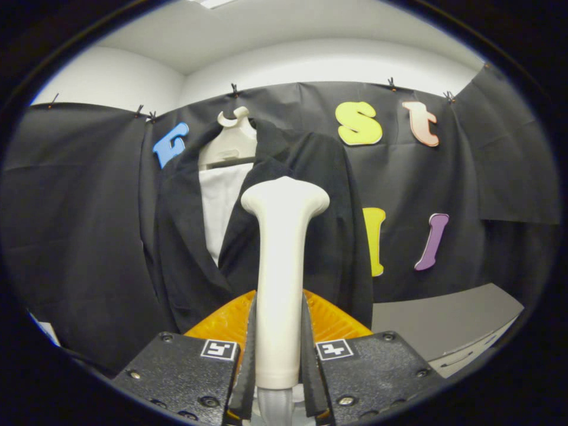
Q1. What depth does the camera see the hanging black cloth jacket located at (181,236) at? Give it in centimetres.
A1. 29.6 cm.

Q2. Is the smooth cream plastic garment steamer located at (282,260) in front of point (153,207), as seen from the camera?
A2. Yes.

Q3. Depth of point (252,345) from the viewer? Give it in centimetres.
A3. 6.8 cm.

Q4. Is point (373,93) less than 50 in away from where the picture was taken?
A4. Yes.

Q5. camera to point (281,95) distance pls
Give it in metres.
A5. 0.752 m.

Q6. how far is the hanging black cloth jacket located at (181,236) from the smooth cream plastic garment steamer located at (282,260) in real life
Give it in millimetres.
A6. 246 mm.

